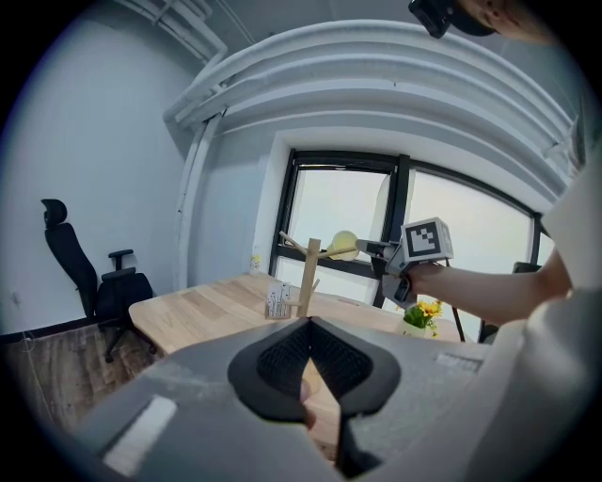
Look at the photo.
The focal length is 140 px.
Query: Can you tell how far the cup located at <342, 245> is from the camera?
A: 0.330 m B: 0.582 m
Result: A
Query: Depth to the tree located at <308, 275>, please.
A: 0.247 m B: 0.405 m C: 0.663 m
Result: A
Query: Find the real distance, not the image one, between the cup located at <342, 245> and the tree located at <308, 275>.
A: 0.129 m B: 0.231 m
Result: A
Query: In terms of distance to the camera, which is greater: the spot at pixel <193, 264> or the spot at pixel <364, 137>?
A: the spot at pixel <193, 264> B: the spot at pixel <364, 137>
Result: A
